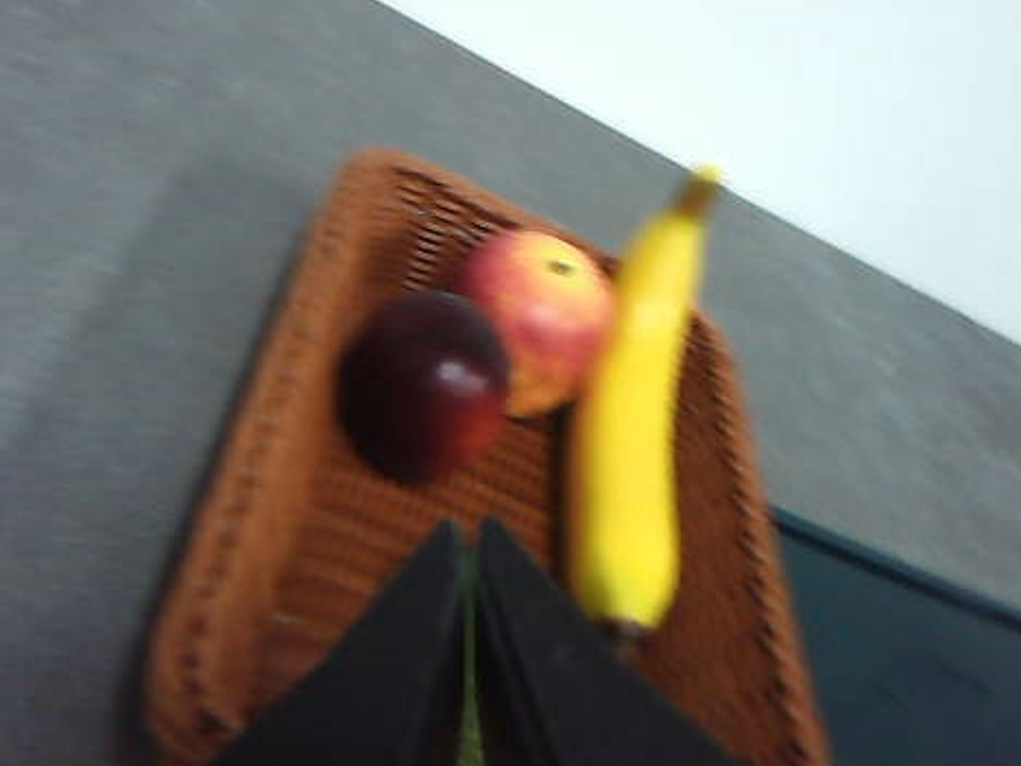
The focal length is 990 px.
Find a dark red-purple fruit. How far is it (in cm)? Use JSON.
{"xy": [422, 374], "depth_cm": 33.3}
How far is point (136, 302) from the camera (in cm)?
37.0
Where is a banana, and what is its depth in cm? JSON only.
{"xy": [620, 505], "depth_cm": 35.5}
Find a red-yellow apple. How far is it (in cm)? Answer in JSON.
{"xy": [544, 293], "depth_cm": 38.0}
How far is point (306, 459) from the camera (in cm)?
32.0
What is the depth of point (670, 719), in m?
0.078
